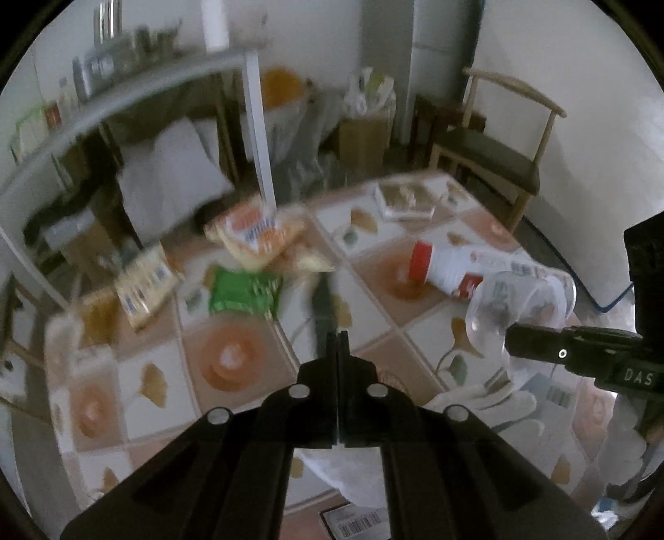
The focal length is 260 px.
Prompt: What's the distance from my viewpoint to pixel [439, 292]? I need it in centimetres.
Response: 25.8 cm

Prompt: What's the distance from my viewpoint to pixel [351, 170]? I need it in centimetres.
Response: 128.5 cm

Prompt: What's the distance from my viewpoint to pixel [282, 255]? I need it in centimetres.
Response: 28.9 cm

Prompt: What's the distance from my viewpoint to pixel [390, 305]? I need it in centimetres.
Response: 24.9 cm

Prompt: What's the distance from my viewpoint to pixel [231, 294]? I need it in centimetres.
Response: 22.9 cm

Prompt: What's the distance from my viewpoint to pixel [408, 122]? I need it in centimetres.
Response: 131.7 cm

